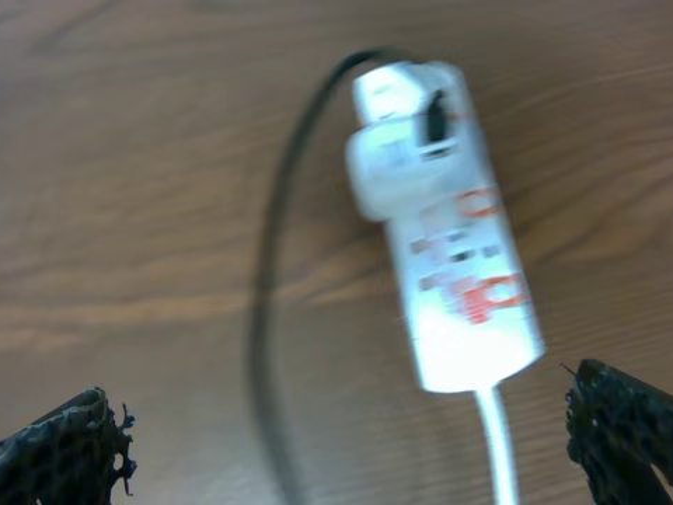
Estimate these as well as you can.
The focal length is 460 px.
Between the spot at (150, 98) and the spot at (31, 400), the one that comes first in depth is the spot at (31, 400).
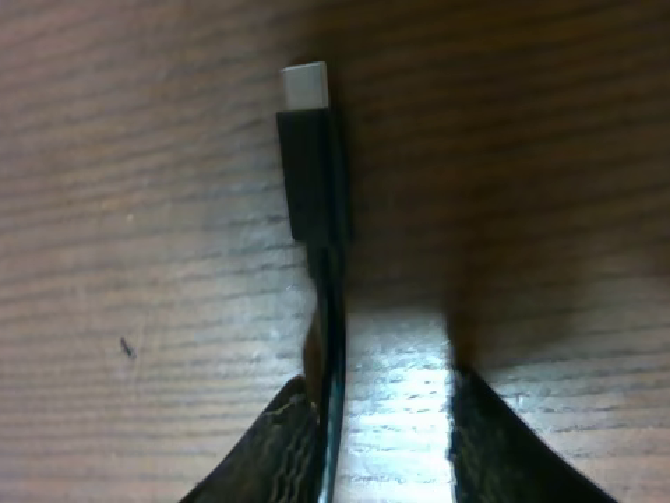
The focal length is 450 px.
Between the spot at (42, 355) and the spot at (605, 234), the one that comes first in depth is the spot at (605, 234).
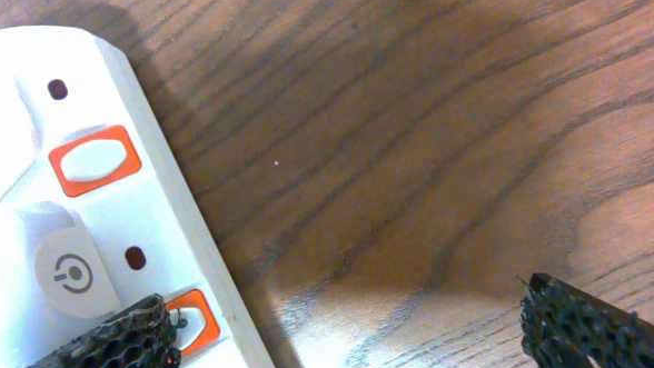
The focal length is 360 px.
Between the spot at (116, 337) and the spot at (433, 228), the one that comes first in depth is the spot at (116, 337).
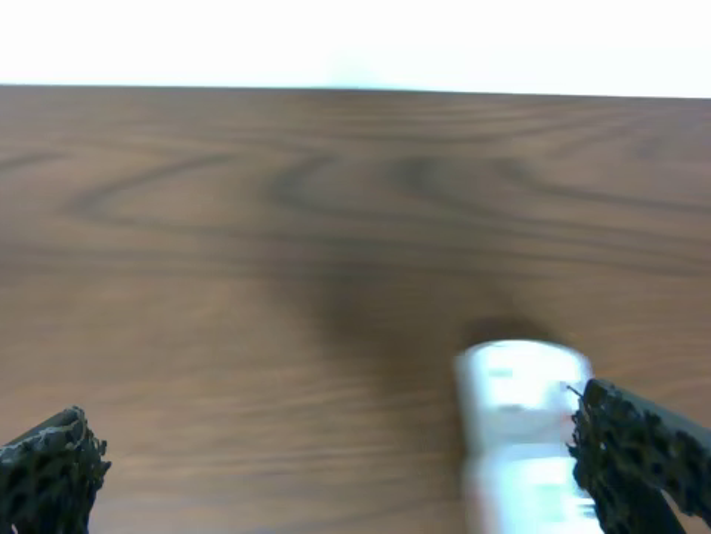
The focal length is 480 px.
Between the spot at (627, 109) and the spot at (408, 249), the one that comes first in depth is the spot at (408, 249).
